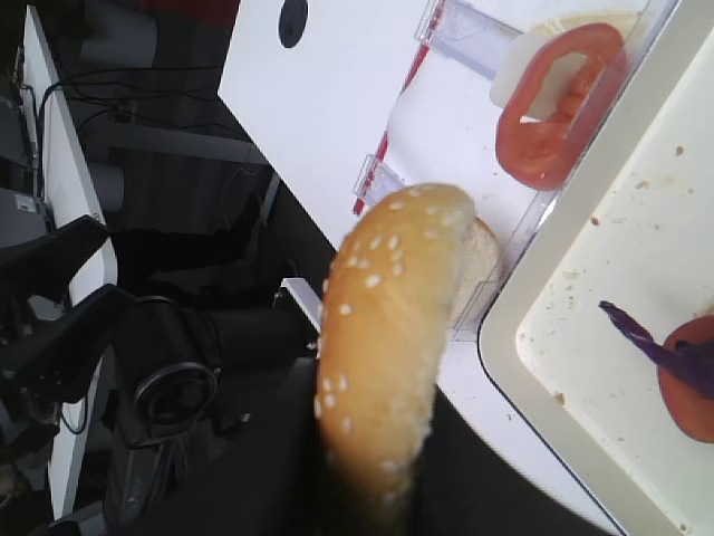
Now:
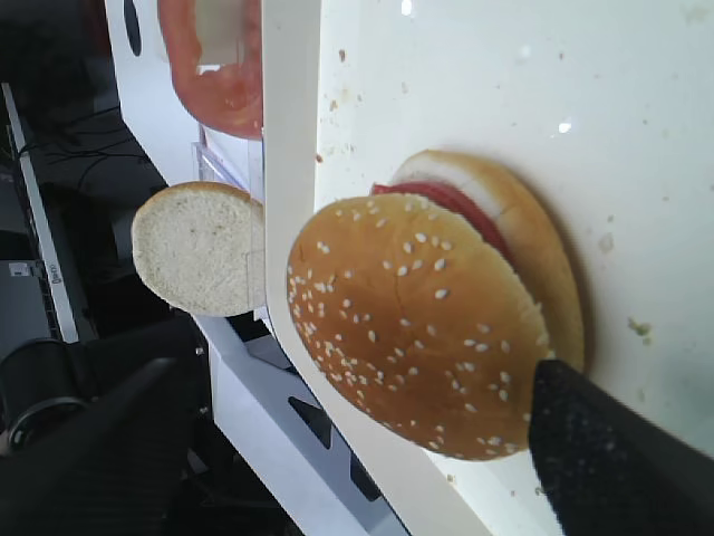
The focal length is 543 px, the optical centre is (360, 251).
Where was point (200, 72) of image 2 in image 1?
[521, 121]
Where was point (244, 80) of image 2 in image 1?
[550, 138]
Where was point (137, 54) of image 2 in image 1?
[289, 46]
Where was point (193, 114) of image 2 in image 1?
[497, 154]
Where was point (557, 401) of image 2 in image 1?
on the gripper
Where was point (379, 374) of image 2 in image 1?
out of view
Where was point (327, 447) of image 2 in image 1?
hidden
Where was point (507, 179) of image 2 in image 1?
out of view
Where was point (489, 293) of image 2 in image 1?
out of view
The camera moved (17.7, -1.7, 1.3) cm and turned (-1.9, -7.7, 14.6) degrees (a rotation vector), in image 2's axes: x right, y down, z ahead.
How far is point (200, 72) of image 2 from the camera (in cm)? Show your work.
Same point in image 1: (521, 121)
Lens distortion: small
Corrected for the turn = (521, 121) rotated by (1.9, 7.7, -14.6) degrees = (562, 47)
Disparity in x = 562 − 200 = 362 px
Pixels from centre = 562 − 360 = 202 px
Depth = (focal length × move right − pixels from centre × move ahead) ÷ disparity = (543 × 17.7 − 202 × 1.3) ÷ 362 = (9611.1 − 262.6) ÷ 362 = 9348.5 ÷ 362 = 25.8 cm
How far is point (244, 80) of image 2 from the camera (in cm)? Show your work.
Same point in image 1: (550, 138)
Lens distortion: small
Corrected for the turn = (550, 138) rotated by (1.9, 7.7, -14.6) degrees = (598, 56)
Disparity in x = 598 − 244 = 354 px
Pixels from centre = 598 − 360 = 238 px
Depth = (focal length × move right − pixels from centre × move ahead) ÷ disparity = (543 × 17.7 − 238 × 1.3) ÷ 354 = (9611.1 − 309.4) ÷ 354 = 9301.7 ÷ 354 = 26.3 cm
